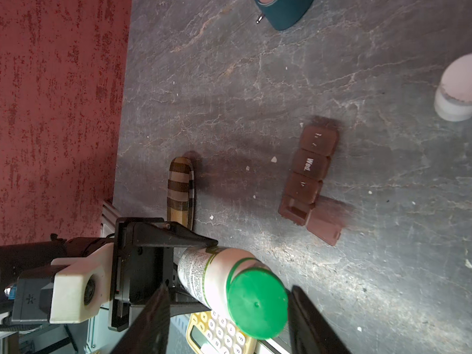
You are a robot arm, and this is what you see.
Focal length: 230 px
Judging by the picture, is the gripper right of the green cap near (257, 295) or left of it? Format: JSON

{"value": "left"}

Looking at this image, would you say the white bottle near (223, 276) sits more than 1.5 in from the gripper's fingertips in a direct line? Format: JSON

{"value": true}

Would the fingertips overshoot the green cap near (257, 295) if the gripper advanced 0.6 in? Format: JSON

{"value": false}

